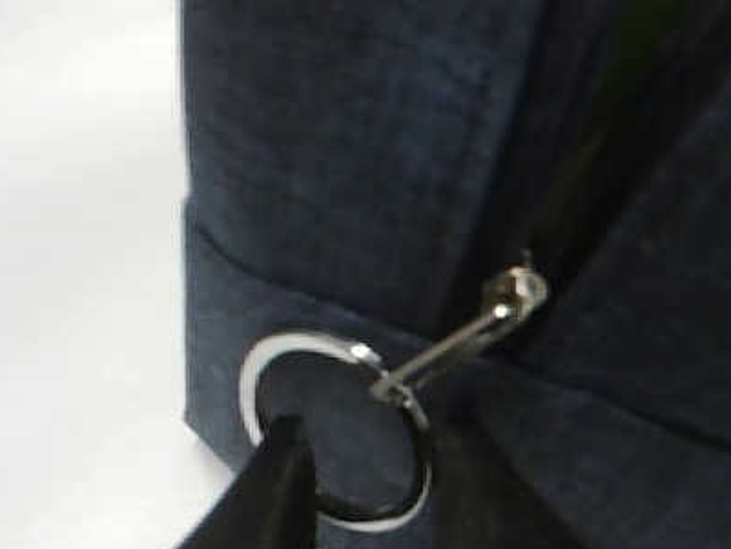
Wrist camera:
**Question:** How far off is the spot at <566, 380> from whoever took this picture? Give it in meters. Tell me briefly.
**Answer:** Somewhere near 0.106 m.

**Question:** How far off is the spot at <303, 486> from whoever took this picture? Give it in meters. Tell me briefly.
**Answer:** Somewhere near 0.103 m.

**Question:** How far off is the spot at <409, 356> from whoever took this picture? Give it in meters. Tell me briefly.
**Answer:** Somewhere near 0.114 m.

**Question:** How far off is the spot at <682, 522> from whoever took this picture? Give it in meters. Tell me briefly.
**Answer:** Somewhere near 0.112 m.

